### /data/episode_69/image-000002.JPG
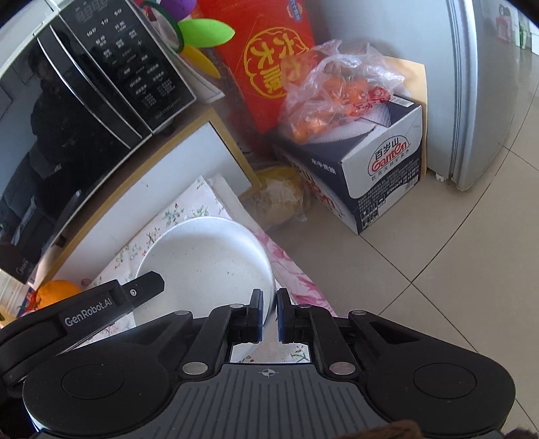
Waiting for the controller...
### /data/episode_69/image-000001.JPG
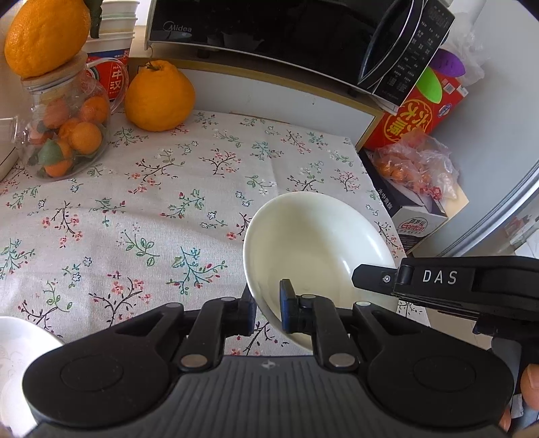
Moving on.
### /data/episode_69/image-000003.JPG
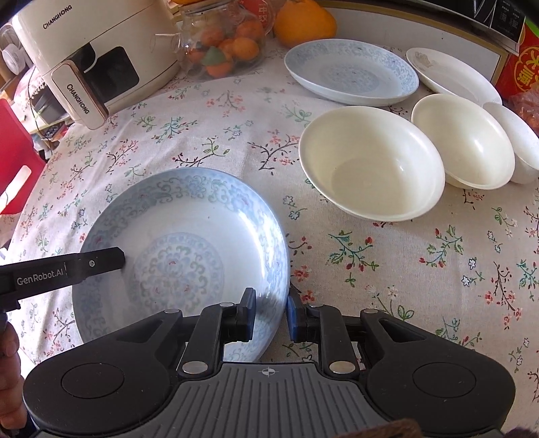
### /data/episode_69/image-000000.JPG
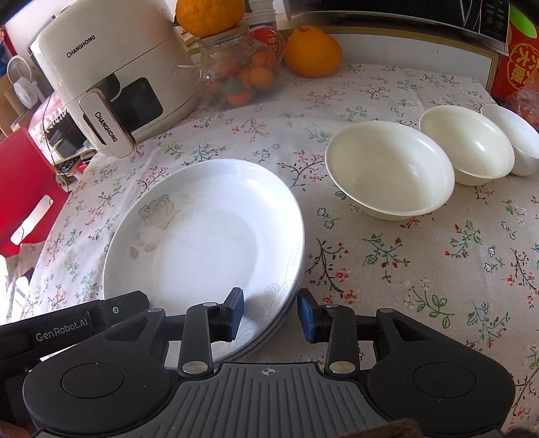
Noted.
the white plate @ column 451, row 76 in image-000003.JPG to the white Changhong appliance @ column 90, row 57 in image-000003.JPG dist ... 0.557 m
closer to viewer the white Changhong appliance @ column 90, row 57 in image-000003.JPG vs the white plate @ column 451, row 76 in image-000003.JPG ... the white Changhong appliance
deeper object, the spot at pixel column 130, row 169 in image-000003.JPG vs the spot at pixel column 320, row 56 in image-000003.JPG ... the spot at pixel column 320, row 56 in image-000003.JPG
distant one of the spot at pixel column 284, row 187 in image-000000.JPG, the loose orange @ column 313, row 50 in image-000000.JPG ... the loose orange @ column 313, row 50 in image-000000.JPG
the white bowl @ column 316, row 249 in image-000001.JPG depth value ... 0.182 m
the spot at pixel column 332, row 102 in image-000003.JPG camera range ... 0.251 m
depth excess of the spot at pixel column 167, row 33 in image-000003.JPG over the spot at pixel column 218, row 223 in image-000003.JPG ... 0.083 m
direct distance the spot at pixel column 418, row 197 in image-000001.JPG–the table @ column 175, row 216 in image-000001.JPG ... 0.622 m
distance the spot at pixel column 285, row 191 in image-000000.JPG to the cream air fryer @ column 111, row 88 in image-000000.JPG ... 0.314 m
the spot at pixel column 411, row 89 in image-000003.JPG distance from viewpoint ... 0.231 m
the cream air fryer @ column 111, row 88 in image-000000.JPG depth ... 0.261 m
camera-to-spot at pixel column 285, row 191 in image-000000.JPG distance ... 0.156 m
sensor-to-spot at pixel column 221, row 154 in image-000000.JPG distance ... 0.291 m
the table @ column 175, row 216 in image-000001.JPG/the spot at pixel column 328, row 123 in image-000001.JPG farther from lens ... the spot at pixel column 328, row 123 in image-000001.JPG
